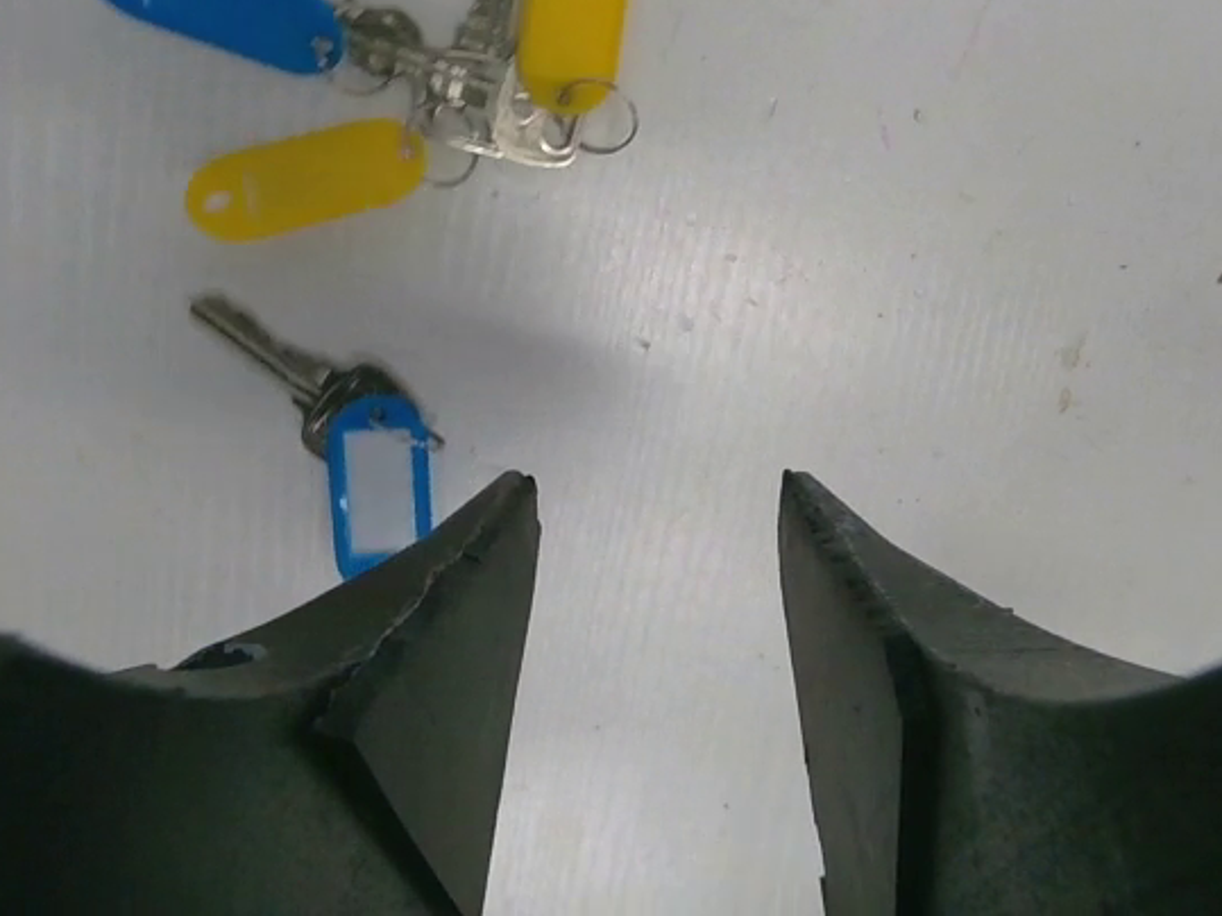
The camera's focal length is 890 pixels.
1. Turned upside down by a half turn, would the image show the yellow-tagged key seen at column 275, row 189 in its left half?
No
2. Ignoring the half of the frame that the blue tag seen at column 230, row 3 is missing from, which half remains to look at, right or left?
Left
